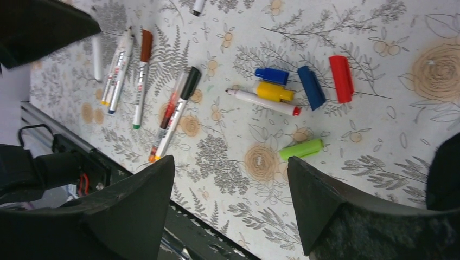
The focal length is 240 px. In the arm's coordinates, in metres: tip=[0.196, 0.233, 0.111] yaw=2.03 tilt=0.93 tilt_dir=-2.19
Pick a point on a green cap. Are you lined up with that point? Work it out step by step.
Green cap: at (305, 149)
Going straight down, the gripper lands at: (288, 141)
Offset right in the image ≈ 0.020 m
Offset up in the image ≈ -0.005 m
Image right, in the arm's axes = (cos(yaw), sin(yaw)) = (cos(2.03), sin(2.03)) = (-0.443, 0.896)
Image up, in the arm's axes = (-sin(yaw), cos(yaw)) = (-0.896, -0.443)
Move = offset right · image right + offset up · image up = 0.020 · (-0.443, 0.896) + (-0.005) · (-0.896, -0.443) = (-0.004, 0.020) m
Goal = tip + move = (0.196, 0.233) + (-0.004, 0.020) = (0.192, 0.253) m
Length of the move = √((-0.004)² + 0.020²) = 0.02040 m
Lined up (within 0.02 m)? 0.02040 ≥ 0.02, so no
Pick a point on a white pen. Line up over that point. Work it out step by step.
White pen: at (283, 108)
Going straight down, the gripper lands at: (288, 141)
Offset right in the image ≈ -0.003 m
Offset up in the image ≈ 0.034 m
Image right, in the arm's axes = (cos(yaw), sin(yaw)) = (cos(2.03), sin(2.03)) = (-0.443, 0.896)
Image up, in the arm's axes = (-sin(yaw), cos(yaw)) = (-0.896, -0.443)
Move = offset right · image right + offset up · image up = -0.003 · (-0.443, 0.896) + 0.034 · (-0.896, -0.443) = (-0.029, -0.018) m
Goal = tip + move = (0.196, 0.233) + (-0.029, -0.018) = (0.167, 0.215) m
Length of the move = √((-0.029)² + (-0.018)²) = 0.034 m
Lined up to begin with (within 0.02 m)? 0.034 ≥ 0.02, so no
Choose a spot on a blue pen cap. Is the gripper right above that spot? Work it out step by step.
Blue pen cap: at (310, 83)
Going straight down, the gripper lands at: (288, 141)
Offset right in the image ≈ 0.023 m
Offset up in the image ≈ 0.056 m
Image right, in the arm's axes = (cos(yaw), sin(yaw)) = (cos(2.03), sin(2.03)) = (-0.443, 0.896)
Image up, in the arm's axes = (-sin(yaw), cos(yaw)) = (-0.896, -0.443)
Move = offset right · image right + offset up · image up = 0.023 · (-0.443, 0.896) + 0.056 · (-0.896, -0.443) = (-0.060, -0.004) m
Goal = tip + move = (0.196, 0.233) + (-0.060, -0.004) = (0.136, 0.229) m
Length of the move = √((-0.060)² + (-0.004)²) = 0.060 m
Lined up (within 0.02 m)? 0.060 ≥ 0.02, so no
